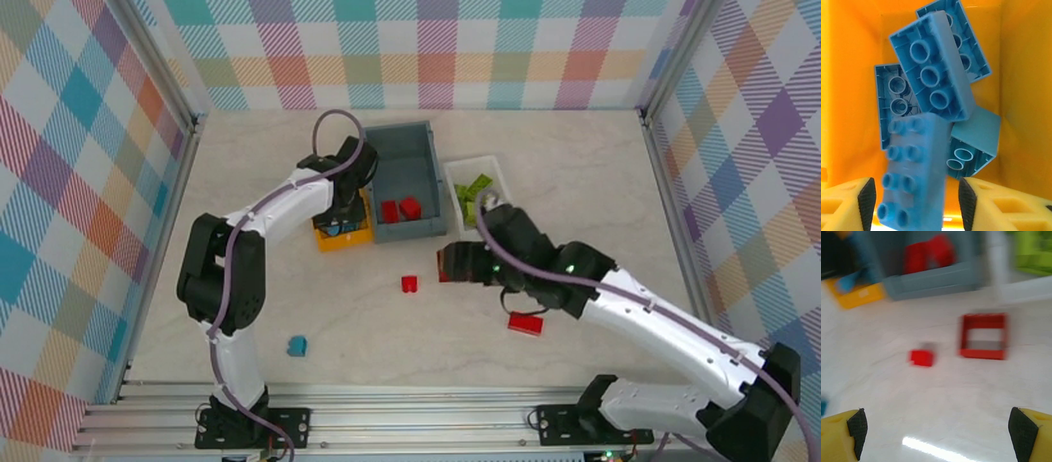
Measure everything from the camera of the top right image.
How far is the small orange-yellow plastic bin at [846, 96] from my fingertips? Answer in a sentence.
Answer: The small orange-yellow plastic bin at [846, 96] sits 6 cm from the gripper's fingertips.
